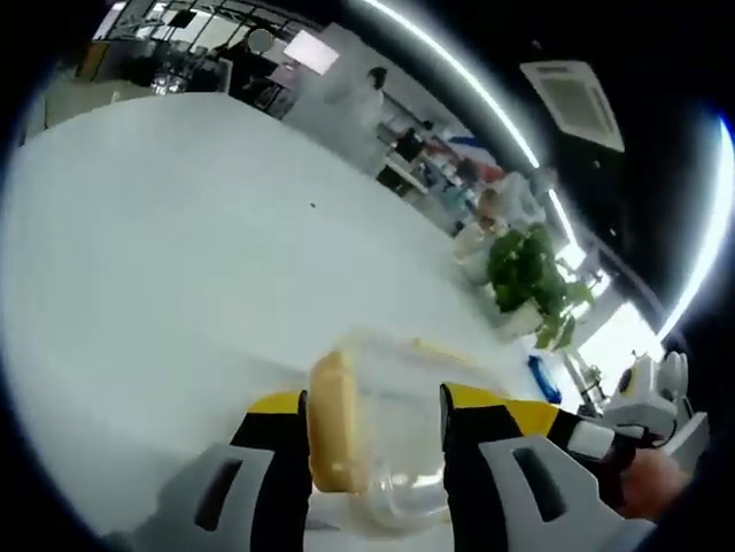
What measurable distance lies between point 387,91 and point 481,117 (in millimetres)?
1904

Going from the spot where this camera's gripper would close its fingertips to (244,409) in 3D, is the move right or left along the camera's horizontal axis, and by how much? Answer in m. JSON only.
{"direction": "left", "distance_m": 0.075}

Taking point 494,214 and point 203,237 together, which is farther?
point 494,214

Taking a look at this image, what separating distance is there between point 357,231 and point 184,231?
293mm

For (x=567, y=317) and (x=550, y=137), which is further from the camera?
(x=550, y=137)

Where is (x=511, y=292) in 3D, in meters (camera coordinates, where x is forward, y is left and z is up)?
(0.558, -0.354, -0.043)

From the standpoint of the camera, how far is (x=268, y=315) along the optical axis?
17.7cm

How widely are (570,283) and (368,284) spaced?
569 millimetres

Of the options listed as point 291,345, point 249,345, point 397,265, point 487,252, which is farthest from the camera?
point 487,252

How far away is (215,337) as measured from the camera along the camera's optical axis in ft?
0.43

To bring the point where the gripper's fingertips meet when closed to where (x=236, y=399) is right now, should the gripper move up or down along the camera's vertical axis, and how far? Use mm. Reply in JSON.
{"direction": "down", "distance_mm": 23}

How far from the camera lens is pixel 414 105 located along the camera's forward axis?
12.804 ft

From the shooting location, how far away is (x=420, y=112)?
13.111ft

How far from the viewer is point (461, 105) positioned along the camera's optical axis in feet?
12.25

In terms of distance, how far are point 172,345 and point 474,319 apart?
535 millimetres

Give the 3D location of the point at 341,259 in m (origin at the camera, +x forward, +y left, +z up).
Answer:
(0.316, 0.043, 0.022)

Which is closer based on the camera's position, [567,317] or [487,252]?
[567,317]

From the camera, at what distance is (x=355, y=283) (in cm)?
29.5

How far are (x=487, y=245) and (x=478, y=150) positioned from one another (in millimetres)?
4962

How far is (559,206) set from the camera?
3711mm

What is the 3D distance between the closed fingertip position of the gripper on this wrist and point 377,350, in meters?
0.10

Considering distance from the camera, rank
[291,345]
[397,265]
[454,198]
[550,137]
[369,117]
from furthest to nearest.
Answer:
[454,198] > [550,137] > [369,117] > [397,265] > [291,345]

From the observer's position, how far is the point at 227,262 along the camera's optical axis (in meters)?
0.18

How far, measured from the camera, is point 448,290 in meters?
0.52

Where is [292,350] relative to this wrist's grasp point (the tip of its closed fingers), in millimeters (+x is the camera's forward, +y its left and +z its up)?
(46, 59, -5)

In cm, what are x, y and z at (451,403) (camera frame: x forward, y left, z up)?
(8.2, -3.0, -4.9)

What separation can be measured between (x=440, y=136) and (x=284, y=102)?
3218 millimetres
